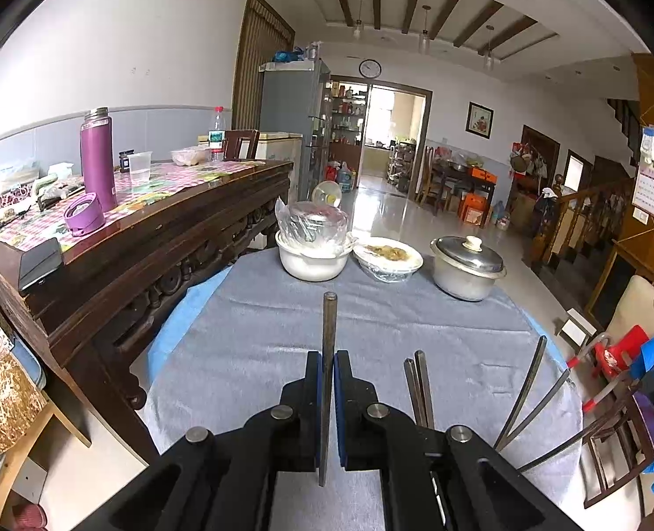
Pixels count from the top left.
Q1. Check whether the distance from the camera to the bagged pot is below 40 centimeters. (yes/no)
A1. No.

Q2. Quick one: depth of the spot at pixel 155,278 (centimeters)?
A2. 39.9

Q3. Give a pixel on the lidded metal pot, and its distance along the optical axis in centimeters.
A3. 468,263, 58.1 centimeters

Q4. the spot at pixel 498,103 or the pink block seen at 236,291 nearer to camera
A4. No pink block in view.

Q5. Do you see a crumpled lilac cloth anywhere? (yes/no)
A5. No.

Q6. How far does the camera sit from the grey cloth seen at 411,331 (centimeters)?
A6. 49.7

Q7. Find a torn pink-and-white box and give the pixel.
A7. Not in this picture.

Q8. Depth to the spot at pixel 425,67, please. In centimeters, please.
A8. 349.1

